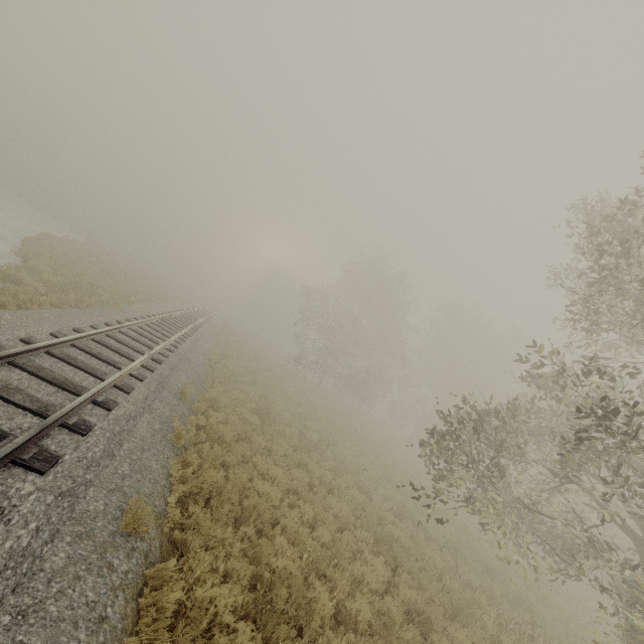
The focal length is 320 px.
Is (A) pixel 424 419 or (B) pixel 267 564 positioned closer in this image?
(B) pixel 267 564

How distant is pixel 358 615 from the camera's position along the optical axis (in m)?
5.81

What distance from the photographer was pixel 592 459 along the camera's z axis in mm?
8148

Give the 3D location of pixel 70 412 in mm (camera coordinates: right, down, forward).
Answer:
(-4364, 1566, 5598)

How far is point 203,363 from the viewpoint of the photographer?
53.8 feet

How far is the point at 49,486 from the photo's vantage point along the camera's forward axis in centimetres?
409

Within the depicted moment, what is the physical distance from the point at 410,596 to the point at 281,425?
8.17 m

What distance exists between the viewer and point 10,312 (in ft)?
28.0

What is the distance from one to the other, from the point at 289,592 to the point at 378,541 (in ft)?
17.7

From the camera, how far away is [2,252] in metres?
15.6

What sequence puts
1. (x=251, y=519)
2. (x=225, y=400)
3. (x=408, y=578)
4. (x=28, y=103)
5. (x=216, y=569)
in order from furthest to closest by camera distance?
(x=28, y=103)
(x=225, y=400)
(x=408, y=578)
(x=251, y=519)
(x=216, y=569)

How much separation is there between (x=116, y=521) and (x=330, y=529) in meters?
5.69

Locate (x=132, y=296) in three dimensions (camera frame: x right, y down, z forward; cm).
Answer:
(-1207, -163, 2048)

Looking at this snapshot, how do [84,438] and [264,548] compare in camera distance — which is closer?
[84,438]

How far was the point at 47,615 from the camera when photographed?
298 cm

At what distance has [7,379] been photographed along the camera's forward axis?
5.56m

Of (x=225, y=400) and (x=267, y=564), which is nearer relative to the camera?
(x=267, y=564)

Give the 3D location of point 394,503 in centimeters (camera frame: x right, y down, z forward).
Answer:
(307, 764, 1354)

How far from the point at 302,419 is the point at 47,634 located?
47.7 feet

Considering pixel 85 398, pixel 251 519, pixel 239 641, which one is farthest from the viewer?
pixel 251 519

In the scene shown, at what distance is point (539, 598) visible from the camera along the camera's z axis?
12797 millimetres
